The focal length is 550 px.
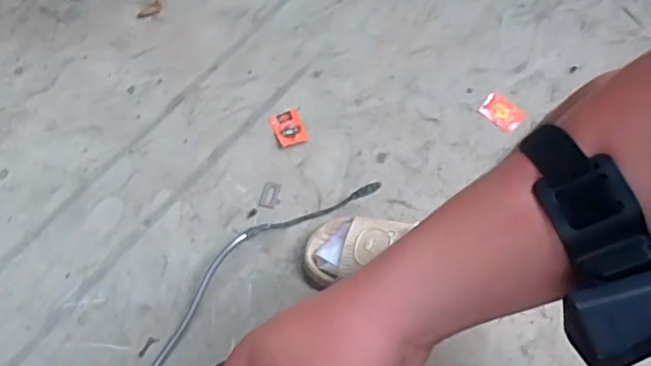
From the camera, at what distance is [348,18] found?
1.043 meters

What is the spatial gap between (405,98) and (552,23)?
1.085ft

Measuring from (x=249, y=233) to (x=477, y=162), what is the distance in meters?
0.385

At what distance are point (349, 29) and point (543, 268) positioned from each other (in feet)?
2.730

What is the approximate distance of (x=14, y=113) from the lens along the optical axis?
3.149ft

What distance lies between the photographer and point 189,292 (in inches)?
32.53

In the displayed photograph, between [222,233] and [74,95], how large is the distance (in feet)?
1.275

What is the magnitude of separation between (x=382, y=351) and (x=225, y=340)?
0.568 meters

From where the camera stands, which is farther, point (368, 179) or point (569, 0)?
point (569, 0)

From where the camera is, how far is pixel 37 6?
41.52 inches

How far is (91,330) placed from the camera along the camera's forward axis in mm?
804

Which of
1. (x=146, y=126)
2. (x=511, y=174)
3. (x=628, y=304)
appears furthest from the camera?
(x=146, y=126)

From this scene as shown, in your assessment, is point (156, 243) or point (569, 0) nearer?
point (156, 243)

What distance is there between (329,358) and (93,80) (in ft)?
2.897

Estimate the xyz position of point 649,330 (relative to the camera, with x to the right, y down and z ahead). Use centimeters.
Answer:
(13.7, 6.3, 24.1)

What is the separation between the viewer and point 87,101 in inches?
38.21

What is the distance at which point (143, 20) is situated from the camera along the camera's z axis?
1.049 meters

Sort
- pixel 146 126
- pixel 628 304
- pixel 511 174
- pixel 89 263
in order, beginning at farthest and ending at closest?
pixel 146 126 → pixel 89 263 → pixel 511 174 → pixel 628 304

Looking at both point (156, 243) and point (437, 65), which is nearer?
point (156, 243)

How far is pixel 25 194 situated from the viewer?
2.940 ft

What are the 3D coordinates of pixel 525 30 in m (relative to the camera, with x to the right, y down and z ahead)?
(0.370, -0.282, 1.037)

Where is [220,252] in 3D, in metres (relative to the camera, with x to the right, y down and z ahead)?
(-0.157, 0.104, 0.821)

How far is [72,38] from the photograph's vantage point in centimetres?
103.0
